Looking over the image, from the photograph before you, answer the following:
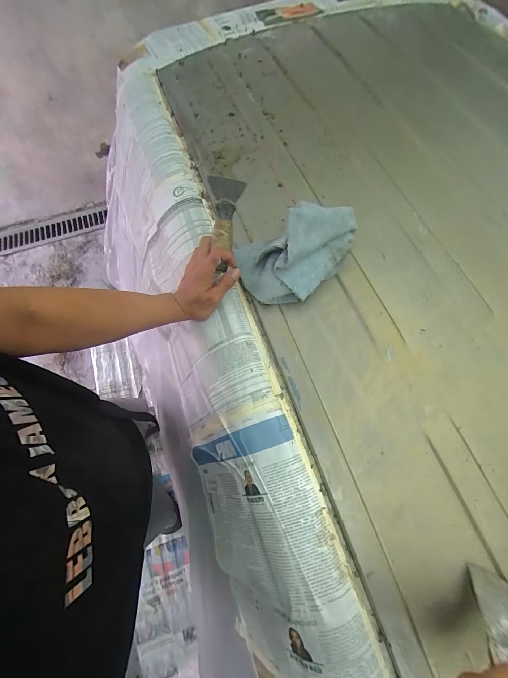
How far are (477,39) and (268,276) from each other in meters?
1.012

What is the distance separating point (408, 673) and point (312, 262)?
1.756 ft

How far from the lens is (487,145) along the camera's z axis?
631 mm

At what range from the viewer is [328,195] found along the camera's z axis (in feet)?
1.866

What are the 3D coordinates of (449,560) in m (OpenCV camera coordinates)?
(0.247, 0.280, 0.355)

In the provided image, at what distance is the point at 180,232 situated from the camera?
1.845ft

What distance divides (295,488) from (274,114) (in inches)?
30.23

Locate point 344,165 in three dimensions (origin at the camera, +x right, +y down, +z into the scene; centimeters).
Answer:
(19.2, -36.7, 59.3)

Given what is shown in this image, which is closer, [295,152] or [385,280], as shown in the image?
[385,280]

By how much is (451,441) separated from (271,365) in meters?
0.275

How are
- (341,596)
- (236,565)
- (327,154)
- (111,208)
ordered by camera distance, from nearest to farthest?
(341,596) < (236,565) < (327,154) < (111,208)

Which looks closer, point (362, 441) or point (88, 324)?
point (88, 324)

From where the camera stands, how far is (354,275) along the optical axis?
48.4 cm

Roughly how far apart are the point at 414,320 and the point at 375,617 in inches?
15.99

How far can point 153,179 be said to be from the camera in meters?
0.656

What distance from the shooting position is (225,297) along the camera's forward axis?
0.485 metres

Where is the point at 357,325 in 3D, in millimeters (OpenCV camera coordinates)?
(168, -22, 456)

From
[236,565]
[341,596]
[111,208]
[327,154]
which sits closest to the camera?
[341,596]

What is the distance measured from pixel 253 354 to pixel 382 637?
0.394 meters

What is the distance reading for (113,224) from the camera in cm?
108.4

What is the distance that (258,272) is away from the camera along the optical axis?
47.6 cm

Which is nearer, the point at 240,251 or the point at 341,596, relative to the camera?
the point at 341,596

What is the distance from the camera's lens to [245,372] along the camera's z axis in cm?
44.3
